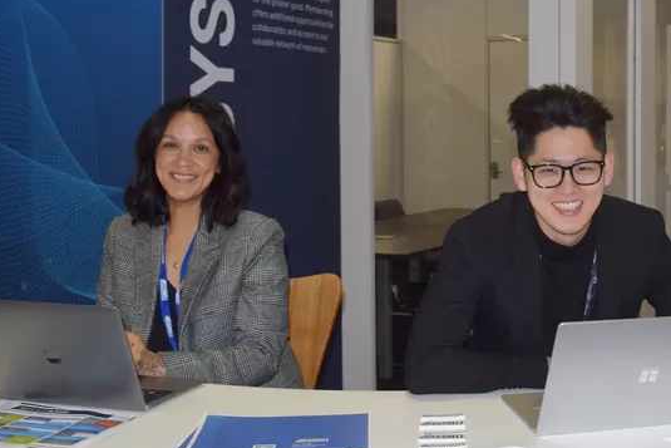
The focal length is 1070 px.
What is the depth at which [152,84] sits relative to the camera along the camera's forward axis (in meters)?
3.55

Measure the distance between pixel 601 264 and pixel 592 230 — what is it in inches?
3.5

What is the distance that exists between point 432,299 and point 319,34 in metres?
2.35

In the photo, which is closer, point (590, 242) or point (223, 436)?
point (223, 436)

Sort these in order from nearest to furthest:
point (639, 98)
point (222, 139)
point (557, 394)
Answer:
point (557, 394) → point (222, 139) → point (639, 98)

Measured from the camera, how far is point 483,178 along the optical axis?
4.69 metres

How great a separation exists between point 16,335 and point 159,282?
0.87 meters

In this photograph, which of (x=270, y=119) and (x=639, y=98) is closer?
(x=270, y=119)

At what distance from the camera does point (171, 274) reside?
296 centimetres

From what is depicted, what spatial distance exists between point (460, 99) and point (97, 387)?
115 inches

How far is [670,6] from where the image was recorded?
20.9 ft

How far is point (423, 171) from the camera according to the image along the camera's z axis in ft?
15.6

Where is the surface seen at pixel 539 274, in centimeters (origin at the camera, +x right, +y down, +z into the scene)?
(48, 12, 252)

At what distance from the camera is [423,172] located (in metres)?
4.74

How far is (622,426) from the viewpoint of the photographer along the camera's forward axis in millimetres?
1906

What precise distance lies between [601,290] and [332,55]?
2.42 m

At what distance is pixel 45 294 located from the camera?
379 cm

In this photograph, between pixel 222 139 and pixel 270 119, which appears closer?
pixel 222 139

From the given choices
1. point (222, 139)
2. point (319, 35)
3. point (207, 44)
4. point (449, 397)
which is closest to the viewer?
point (449, 397)

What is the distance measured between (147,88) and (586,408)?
215 centimetres

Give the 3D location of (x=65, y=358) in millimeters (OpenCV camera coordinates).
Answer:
(-512, 255, 2048)

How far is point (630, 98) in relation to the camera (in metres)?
5.61

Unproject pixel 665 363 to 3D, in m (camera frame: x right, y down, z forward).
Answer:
(0.56, 0.24, 1.81)
